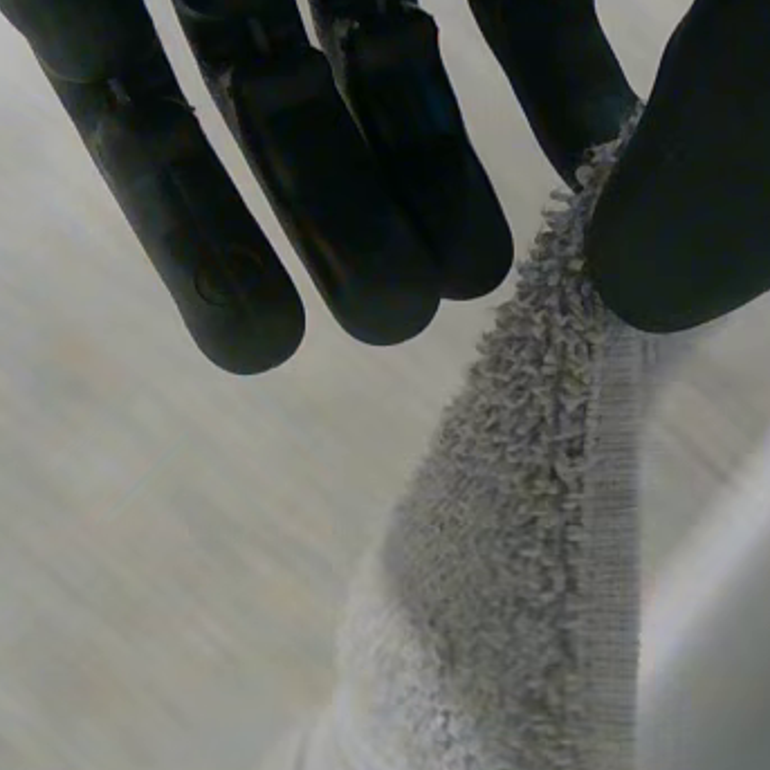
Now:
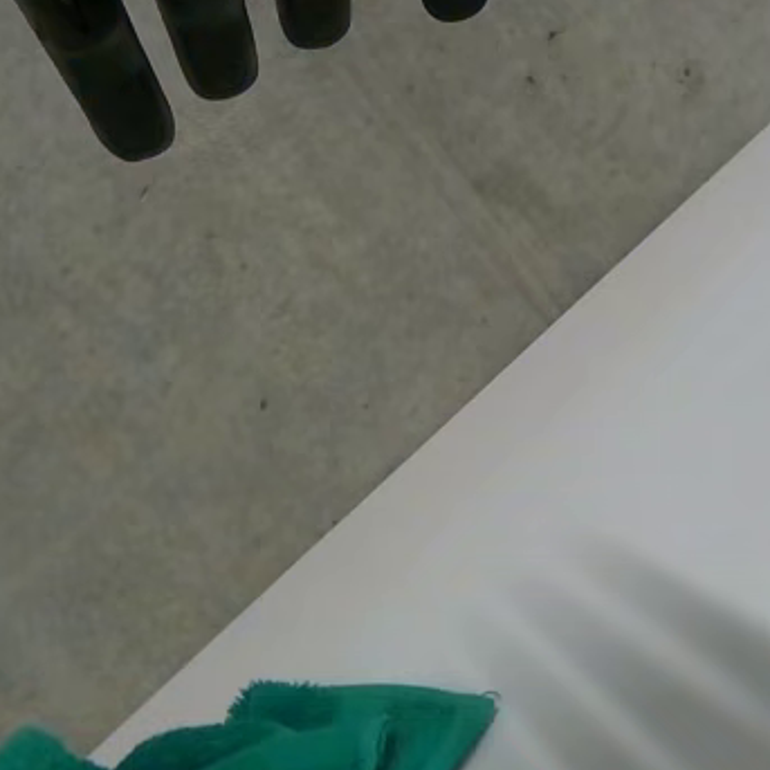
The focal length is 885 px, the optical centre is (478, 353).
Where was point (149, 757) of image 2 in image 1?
out of view
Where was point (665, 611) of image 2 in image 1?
out of view
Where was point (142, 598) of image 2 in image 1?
out of view
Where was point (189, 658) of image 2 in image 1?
out of view
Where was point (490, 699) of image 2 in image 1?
out of view
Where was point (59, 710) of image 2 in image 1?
out of view
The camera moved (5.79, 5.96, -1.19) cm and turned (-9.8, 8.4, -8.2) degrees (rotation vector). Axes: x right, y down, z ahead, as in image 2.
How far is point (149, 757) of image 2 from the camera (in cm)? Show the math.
In image 1: out of view, so can't triangulate
Depth ≈ 36.6 cm
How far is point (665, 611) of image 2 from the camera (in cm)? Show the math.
In image 1: out of view, so can't triangulate
Depth ≈ 29.2 cm
